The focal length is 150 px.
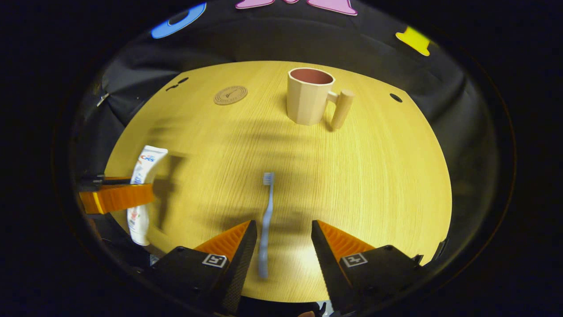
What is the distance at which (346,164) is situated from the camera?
214 millimetres

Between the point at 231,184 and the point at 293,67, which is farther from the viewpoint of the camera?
the point at 293,67

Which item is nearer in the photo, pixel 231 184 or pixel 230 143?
pixel 231 184

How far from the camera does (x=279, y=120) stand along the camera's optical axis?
26.3 cm

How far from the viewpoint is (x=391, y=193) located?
0.183 meters

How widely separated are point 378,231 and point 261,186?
20.1 cm

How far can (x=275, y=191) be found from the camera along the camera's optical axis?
19.5 cm

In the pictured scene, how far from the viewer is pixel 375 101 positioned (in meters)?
0.310

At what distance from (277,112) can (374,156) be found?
0.684ft

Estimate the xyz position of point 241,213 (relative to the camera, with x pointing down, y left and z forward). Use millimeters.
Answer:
(87, 56, 179)

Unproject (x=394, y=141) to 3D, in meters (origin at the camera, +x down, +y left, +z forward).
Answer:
(-0.043, -0.245, 0.238)

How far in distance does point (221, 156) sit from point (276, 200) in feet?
0.402

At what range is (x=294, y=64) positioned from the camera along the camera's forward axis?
0.414 m

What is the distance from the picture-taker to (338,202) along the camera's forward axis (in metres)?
0.183

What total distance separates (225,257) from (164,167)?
25.9 cm

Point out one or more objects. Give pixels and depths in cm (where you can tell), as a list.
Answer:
- toothpaste (146, 164)
- coaster (230, 95): 31.7 cm
- tabletop (375, 176): 20.1 cm
- toothbrush (266, 211): 17.8 cm
- cup (309, 98): 19.9 cm

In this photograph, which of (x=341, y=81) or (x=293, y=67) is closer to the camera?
(x=341, y=81)

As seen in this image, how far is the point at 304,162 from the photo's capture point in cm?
21.8
